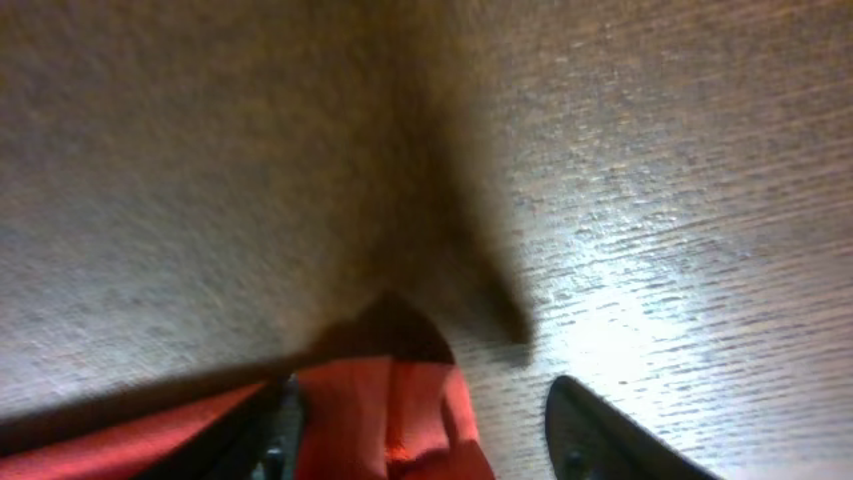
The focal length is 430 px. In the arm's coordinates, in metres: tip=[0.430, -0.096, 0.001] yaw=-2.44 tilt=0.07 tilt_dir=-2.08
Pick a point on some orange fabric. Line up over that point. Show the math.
Orange fabric: pixel (392, 424)
Where the gripper would land: (421, 397)
Error right in the image ~ -0.006 m
Error up in the image ~ -0.003 m
Image right, in the arm's axes = (cos(yaw), sin(yaw)) = (cos(-2.44), sin(-2.44)) = (-0.764, -0.645)
Image up, in the arm's axes = (-sin(yaw), cos(yaw)) = (0.645, -0.764)
Move = error right * image right + error up * image up = -0.006 * (-0.764, -0.645) + (-0.003) * (0.645, -0.764) = (0.003, 0.006) m
New position = tip + move = (0.430, -0.096) + (0.003, 0.006) = (0.433, -0.090) m
Distance to move = sqrt(0.003**2 + 0.006**2) = 0.007 m
Lined up already (within 0.02 m)? 0.007 < 0.02, so yes
